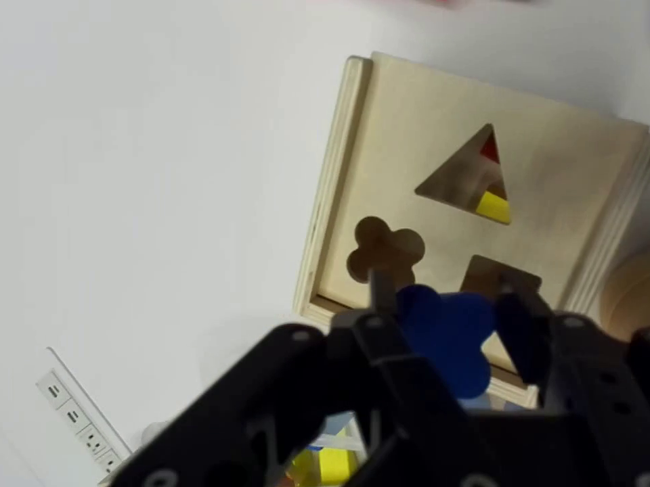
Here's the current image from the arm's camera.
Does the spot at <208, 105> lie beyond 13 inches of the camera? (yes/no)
Yes
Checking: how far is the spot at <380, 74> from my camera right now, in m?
0.240 meters from the camera.
